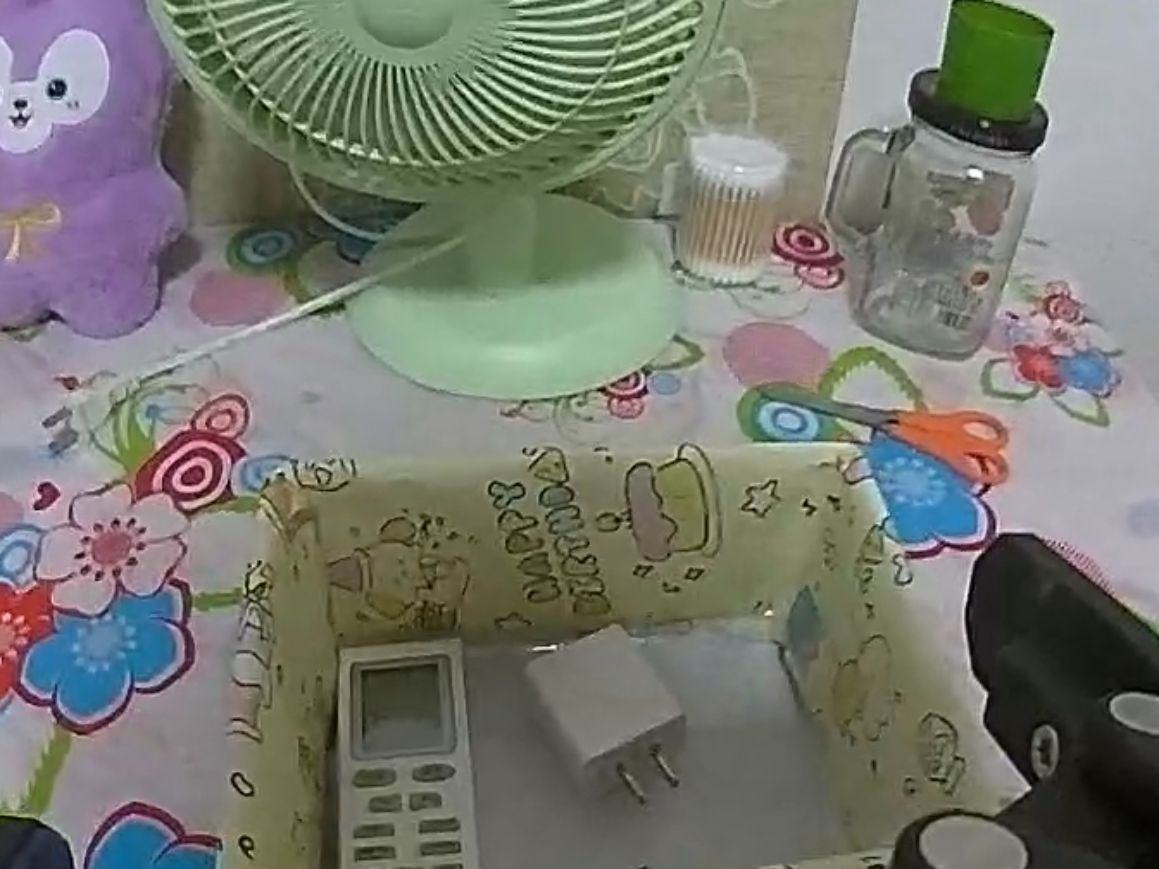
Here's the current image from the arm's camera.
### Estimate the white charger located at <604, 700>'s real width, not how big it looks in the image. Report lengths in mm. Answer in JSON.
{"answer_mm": 41}

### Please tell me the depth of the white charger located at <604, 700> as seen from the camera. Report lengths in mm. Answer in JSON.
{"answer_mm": 348}

